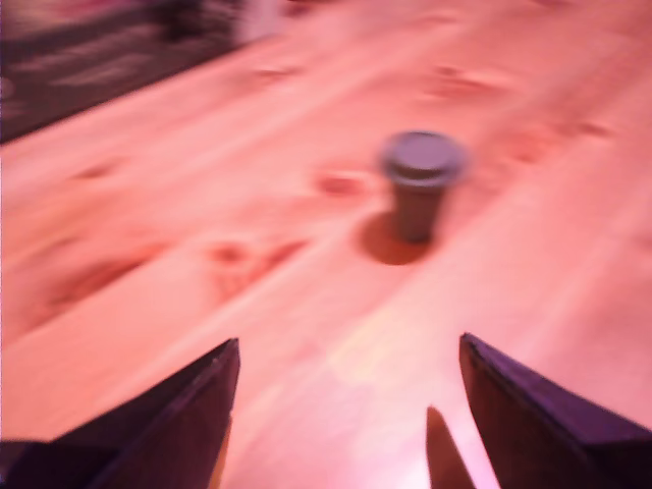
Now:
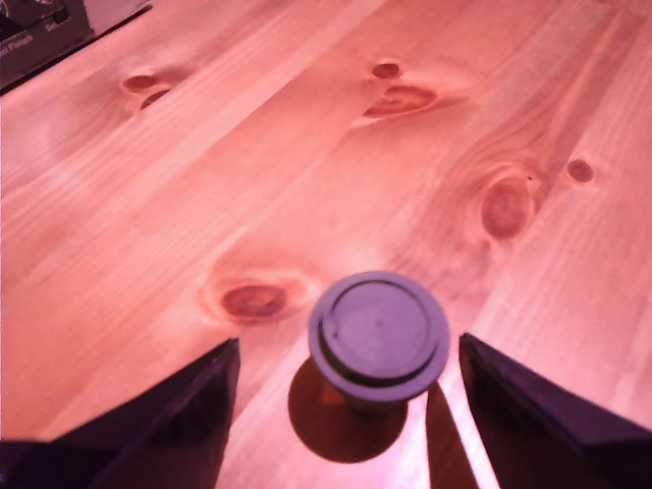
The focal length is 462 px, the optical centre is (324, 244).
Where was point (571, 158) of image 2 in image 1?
[583, 121]
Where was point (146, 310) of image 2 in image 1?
[264, 185]
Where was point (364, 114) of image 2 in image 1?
[426, 93]
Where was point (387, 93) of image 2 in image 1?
[445, 83]
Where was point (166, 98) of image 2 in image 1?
[284, 82]
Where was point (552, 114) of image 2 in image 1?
[575, 98]
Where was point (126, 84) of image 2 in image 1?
[256, 73]
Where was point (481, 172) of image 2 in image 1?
[513, 127]
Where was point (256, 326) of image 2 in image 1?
[336, 197]
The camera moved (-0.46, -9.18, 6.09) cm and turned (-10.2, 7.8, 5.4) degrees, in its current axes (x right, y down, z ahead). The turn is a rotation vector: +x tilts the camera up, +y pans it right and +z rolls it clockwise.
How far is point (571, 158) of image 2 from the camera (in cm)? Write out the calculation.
Match in image 1: (583, 121)
Lens distortion: small
Corrected for the turn = (583, 121) rotated by (10.2, -7.8, -5.4) degrees = (504, 17)
Parallax in y = 17 - 158 = -141 px
Pixels from centre = 17 - 244 = -227 px
Depth = (focal length * move down - pixels from centre * move ahead) / parallax = (462 * (-9.18) - (-227) * 6.09) / (-141) = (-4241.16 - (-1382.43)) / (-141) = -2858.73 / (-141) = 20.3 cm
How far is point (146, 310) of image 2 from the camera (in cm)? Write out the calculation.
Match in image 1: (264, 185)
Lens distortion: small
Corrected for the turn = (264, 185) rotated by (10.2, -7.8, -5.4) degrees = (185, 105)
Parallax in y = 105 - 310 = -205 px
Pixels from centre = 105 - 244 = -139 px
Depth = (focal length * move down - pixels from centre * move ahead) / parallax = (462 * (-9.18) - (-139) * 6.09) / (-205) = (-4241.16 - (-846.51)) / (-205) = -3394.65 / (-205) = 16.6 cm
